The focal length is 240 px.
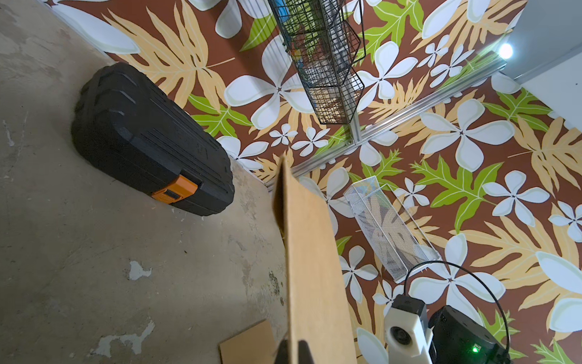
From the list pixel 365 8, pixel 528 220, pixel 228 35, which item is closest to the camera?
pixel 228 35

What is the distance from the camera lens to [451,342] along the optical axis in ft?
0.987

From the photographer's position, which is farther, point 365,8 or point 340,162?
point 340,162

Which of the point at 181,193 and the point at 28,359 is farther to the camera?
the point at 181,193

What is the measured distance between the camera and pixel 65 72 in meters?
0.296

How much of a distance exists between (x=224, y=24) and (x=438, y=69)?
659 millimetres

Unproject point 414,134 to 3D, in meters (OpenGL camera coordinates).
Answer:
(0.438, 0.158, -0.821)

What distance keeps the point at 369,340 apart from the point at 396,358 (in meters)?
0.478

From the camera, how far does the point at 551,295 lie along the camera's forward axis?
56.2 centimetres

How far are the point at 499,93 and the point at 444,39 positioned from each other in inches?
12.61

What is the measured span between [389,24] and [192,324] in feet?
2.178

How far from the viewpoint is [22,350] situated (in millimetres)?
181

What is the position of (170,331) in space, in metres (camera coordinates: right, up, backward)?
(-0.140, -0.163, -0.293)

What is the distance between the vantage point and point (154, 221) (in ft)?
1.098

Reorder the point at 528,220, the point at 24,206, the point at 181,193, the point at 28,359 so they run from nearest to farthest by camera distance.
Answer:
the point at 28,359 → the point at 24,206 → the point at 181,193 → the point at 528,220

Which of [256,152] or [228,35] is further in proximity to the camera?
[256,152]

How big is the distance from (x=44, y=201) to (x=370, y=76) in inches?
27.07

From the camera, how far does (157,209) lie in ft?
1.142

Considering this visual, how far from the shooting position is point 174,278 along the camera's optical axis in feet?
1.078

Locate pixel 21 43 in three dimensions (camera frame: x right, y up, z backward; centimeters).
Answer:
(-29.4, 14.2, -26.1)

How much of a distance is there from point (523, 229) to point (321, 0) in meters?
0.731

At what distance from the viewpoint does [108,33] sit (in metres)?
0.389

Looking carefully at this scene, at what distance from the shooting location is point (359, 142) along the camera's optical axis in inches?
34.35
